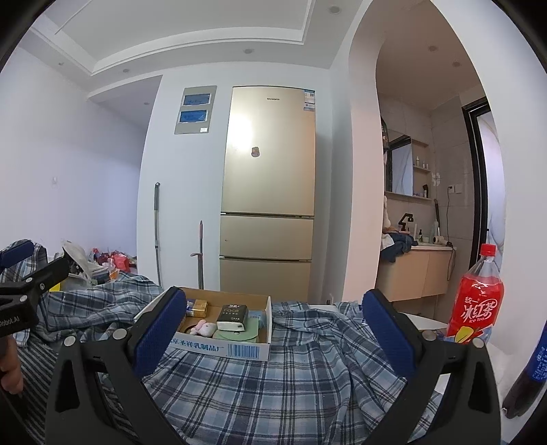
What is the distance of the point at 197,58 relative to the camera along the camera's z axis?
56.52 inches

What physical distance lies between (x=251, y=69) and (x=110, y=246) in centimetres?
303.7

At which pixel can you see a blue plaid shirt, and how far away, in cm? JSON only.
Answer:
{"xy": [291, 377], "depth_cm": 24.8}

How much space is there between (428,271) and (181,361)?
166.1 cm

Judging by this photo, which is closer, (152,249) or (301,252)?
(301,252)

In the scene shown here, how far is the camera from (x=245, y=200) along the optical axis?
113.1 centimetres

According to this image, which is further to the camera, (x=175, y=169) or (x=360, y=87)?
(x=175, y=169)

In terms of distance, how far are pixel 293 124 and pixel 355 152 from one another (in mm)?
429

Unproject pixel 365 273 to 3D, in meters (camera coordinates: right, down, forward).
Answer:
(0.603, 0.289, 1.251)

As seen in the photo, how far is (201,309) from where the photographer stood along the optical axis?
15.80 inches

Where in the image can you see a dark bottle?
(530,377)

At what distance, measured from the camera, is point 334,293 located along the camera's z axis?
1398mm

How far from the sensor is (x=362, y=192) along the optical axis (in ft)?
3.993

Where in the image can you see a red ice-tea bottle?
(477,298)

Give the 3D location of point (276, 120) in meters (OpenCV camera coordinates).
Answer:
(0.023, -0.627, 1.106)

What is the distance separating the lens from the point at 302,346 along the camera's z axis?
331mm

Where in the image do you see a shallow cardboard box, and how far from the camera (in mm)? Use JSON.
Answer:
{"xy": [219, 349], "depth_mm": 282}

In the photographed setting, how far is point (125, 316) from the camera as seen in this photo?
0.307 m

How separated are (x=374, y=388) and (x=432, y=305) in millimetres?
2084

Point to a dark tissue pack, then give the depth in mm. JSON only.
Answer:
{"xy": [233, 317], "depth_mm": 337}

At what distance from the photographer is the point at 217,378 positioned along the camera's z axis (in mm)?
233

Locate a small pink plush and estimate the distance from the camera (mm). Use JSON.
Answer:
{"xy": [203, 328], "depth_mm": 326}
